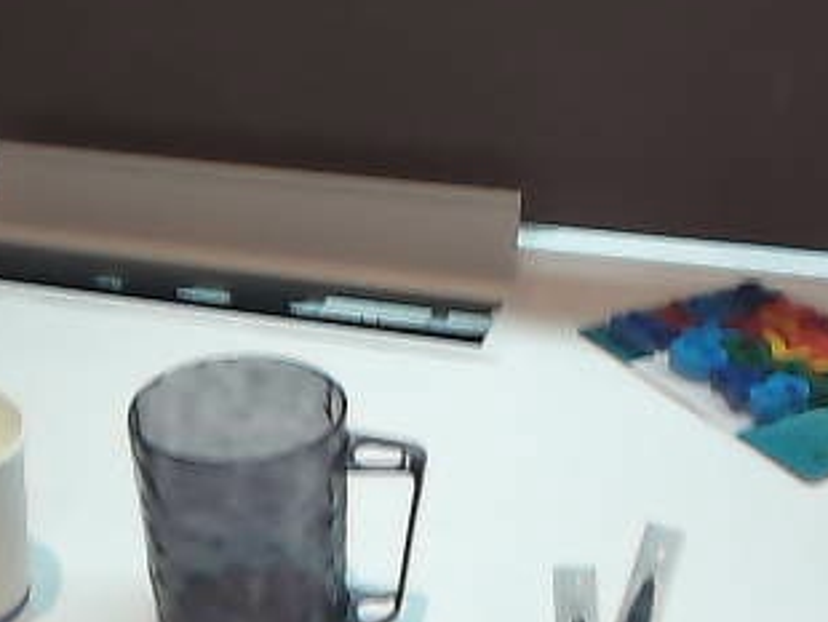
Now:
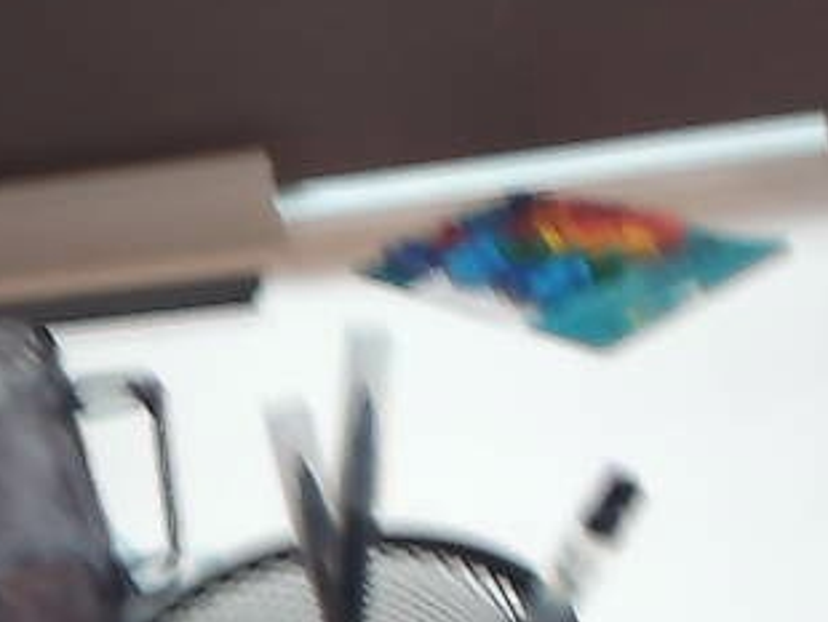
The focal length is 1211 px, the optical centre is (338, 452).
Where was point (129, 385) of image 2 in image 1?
[404, 455]
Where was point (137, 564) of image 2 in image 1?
[362, 598]
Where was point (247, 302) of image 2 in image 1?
[481, 344]
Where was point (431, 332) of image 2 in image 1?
[646, 415]
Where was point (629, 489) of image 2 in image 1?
out of view
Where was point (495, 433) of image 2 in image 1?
[693, 541]
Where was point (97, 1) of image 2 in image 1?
[400, 23]
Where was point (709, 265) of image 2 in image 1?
out of view
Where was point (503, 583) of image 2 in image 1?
out of view
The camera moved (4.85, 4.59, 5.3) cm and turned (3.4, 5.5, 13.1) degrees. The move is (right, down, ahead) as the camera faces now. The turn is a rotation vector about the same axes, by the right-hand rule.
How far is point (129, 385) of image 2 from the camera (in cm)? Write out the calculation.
Same point in image 1: (404, 455)
Lens distortion: small
Corrected for the turn = (404, 455) rotated by (-3.4, -5.5, -13.1) degrees = (296, 525)
Parallax in x = 296 - 129 = 167 px
Pixels from centre = 296 - 338 = -42 px
Depth = (focal length · move right - pixels from centre · move ahead) / parallax = (1211 · 4.85 - (-42) · 5.3) / 167 = (5873.35 - (-222.6)) / 167 = 6095.95 / 167 = 36.5 cm
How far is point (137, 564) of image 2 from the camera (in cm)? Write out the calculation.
Same point in image 1: (362, 598)
Lens distortion: small
Corrected for the turn = (362, 598) rotated by (-3.4, -5.5, -13.1) degrees = (287, 675)
Parallax in x = 287 - 137 = 150 px
Pixels from centre = 287 - 338 = -51 px
Depth = (focal length · move right - pixels from centre · move ahead) / parallax = (1211 · 4.85 - (-51) · 5.3) / 150 = (5873.35 - (-270.3)) / 150 = 6143.65 / 150 = 41.0 cm
